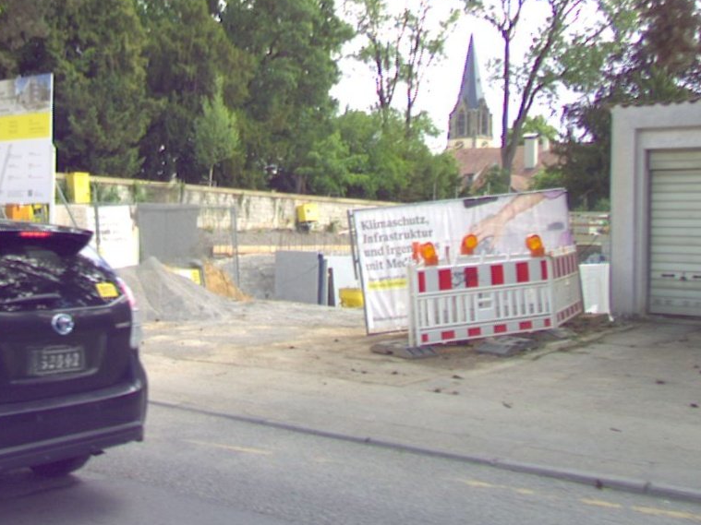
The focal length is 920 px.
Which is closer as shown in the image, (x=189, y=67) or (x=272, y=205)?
(x=272, y=205)

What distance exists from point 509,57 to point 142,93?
45.1m

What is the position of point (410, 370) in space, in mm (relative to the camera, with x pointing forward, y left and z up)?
(10557, -595, -1130)

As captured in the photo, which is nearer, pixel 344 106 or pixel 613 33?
pixel 344 106

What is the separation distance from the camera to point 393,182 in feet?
184

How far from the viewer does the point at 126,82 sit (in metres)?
40.4

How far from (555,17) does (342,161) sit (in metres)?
33.9

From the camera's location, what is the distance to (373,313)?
16.5m

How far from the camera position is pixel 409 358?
11.5m

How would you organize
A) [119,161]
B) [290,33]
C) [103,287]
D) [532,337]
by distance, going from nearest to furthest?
[103,287] → [532,337] → [119,161] → [290,33]

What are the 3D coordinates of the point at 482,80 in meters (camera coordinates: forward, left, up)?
(79.60, -10.40, 14.53)

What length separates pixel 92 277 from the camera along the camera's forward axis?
5239 mm

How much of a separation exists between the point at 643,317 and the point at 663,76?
67.9 meters

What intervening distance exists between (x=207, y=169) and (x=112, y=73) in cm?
929

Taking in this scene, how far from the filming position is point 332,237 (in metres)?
45.6

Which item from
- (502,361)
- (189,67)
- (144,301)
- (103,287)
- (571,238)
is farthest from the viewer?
(189,67)

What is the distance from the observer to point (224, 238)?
1757 cm

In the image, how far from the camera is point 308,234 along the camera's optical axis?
44.1m

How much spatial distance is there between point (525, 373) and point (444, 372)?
84 centimetres

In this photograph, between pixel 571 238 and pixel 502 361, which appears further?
pixel 571 238

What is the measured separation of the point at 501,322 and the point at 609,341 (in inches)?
93.1

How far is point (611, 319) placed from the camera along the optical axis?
1445cm

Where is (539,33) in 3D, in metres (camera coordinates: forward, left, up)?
(74.69, -13.89, 17.02)
